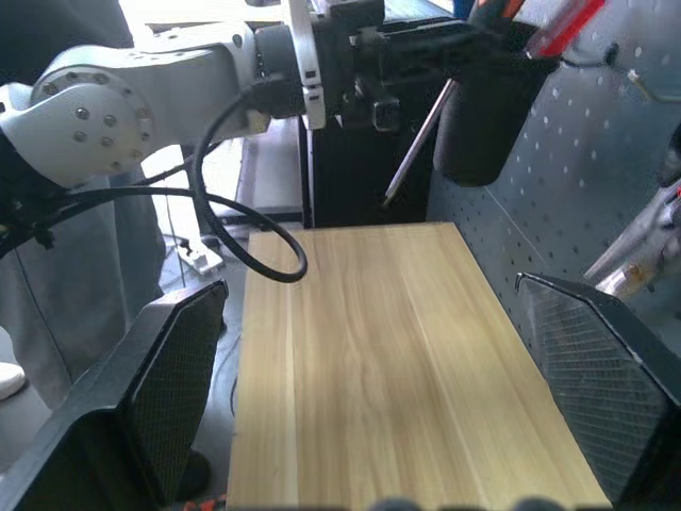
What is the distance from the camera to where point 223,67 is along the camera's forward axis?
19.7cm

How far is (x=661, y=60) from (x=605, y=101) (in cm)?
4.5

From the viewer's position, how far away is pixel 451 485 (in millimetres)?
315

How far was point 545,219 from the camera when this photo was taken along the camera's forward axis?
14.76 inches

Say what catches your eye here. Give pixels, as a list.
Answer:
- thin shaft (418, 144)

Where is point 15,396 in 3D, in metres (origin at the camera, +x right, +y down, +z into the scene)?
(-0.841, 0.371, 1.093)

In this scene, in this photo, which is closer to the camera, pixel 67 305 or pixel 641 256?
pixel 641 256

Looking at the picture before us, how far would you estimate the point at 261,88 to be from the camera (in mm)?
201

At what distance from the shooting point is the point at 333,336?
16.88 inches

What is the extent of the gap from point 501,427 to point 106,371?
1.173 ft

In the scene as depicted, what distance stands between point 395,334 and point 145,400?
382 millimetres

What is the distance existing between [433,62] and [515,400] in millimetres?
295

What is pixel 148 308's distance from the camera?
3.23 inches

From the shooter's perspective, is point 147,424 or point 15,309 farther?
point 15,309

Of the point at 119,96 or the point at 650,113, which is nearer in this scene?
the point at 119,96

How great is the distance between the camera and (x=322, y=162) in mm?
789

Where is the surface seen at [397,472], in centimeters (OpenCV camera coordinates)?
(4.8, 16.8, 32.4)

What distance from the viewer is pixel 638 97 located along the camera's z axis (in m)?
0.26
